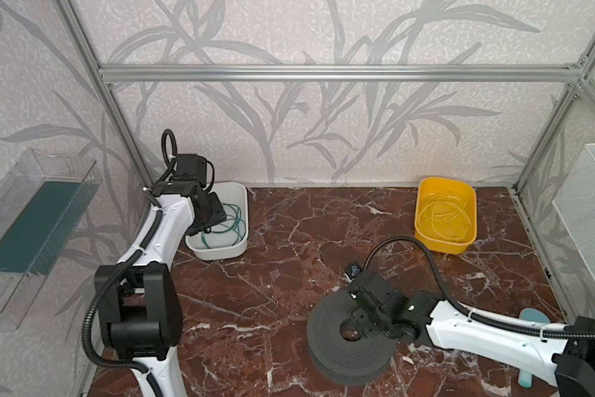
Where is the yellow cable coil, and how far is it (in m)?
(448, 215), 1.135 m
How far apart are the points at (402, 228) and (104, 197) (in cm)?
82.6
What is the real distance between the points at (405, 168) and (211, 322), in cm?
74.0
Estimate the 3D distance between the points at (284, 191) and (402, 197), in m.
0.372
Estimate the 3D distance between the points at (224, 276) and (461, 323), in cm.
65.7
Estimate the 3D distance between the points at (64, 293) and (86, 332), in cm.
51.3
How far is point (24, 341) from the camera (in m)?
0.755
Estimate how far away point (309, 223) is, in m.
1.148
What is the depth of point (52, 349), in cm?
82.9
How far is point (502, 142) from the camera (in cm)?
116.8
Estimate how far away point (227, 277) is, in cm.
102.8
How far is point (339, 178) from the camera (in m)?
1.266
